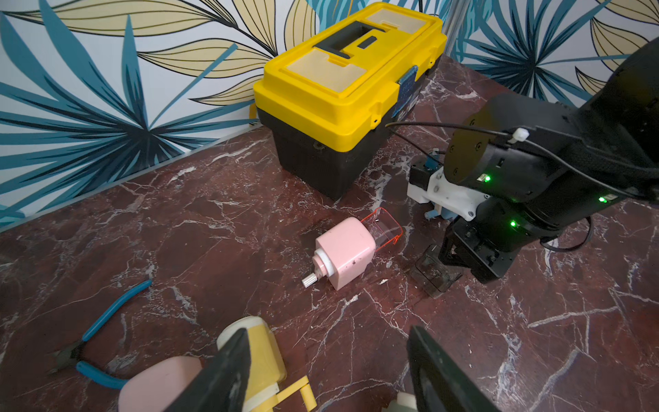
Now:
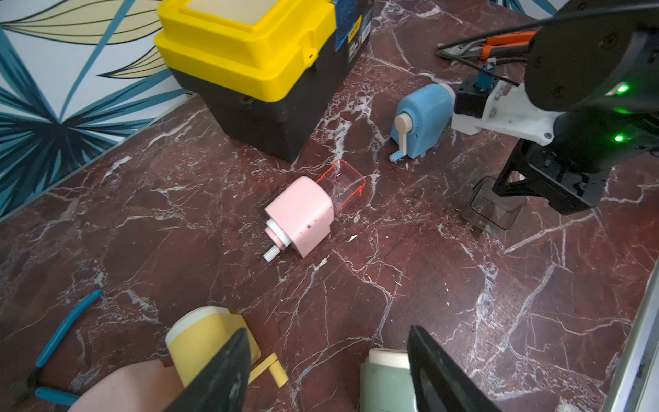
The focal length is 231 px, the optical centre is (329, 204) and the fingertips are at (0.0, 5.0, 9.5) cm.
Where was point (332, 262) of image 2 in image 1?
[362, 300]
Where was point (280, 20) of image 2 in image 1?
[361, 93]
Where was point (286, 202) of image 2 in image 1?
[336, 237]
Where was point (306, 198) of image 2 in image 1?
[354, 236]
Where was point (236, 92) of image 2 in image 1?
[312, 138]
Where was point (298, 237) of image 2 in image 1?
[343, 270]
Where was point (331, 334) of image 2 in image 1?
[354, 372]
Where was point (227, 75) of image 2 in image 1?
[309, 125]
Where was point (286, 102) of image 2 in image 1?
[350, 153]
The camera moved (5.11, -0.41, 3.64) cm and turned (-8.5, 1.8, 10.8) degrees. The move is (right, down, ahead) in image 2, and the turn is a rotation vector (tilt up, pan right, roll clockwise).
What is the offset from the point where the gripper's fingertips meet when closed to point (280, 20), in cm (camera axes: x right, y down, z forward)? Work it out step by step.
In image 1: (361, 93)
Lens distortion: small
Corrected for the turn = (361, 93) rotated by (8.5, -1.8, -10.8) degrees = (330, 44)
Parallax in x = 330 − 280 = 50 px
Pixels from centre = 330 − 329 = 1 px
Depth = (focal length × move right − pixels from centre × move ahead) / parallax = (231 × 5.11 − 1 × 3.64) / 50 = (1180.41 − 3.64) / 50 = 1176.77 / 50 = 23.5 cm
Right of the camera ≈ -5.0 cm
Down from the camera ≈ -17.5 cm
From the fingertips = (right, down, depth) − fingertips = (-5.0, -17.5, 23.5) − (0.0, 5.0, 9.5) = (-5.0, -22.5, 14.0) cm
Is that point where the fingertips would close? no
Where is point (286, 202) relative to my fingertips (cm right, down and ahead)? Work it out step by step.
In image 1: (336, 237)
Lens distortion: small
Corrected for the turn = (336, 237) rotated by (8.5, -1.8, -10.8) degrees = (332, 202)
Parallax in x = 332 − 286 = 46 px
Pixels from centre = 332 − 329 = 3 px
Depth = (focal length × move right − pixels from centre × move ahead) / parallax = (231 × 5.11 − 3 × 3.64) / 46 = (1180.41 − 10.92) / 46 = 1169.49 / 46 = 25.4 cm
Right of the camera = (x − centre x) × depth / focal length = (286 − 329) × 25.4 / 231 = -4.7 cm
Down from the camera = (y − centre y) × depth / focal length = (202 − 204) × 25.4 / 231 = -0.2 cm
From the fingertips = (right, down, depth) − fingertips = (-4.7, -0.2, 25.4) − (0.0, 5.0, 9.5) = (-4.7, -5.2, 15.9) cm
Is that point where the fingertips would close? no
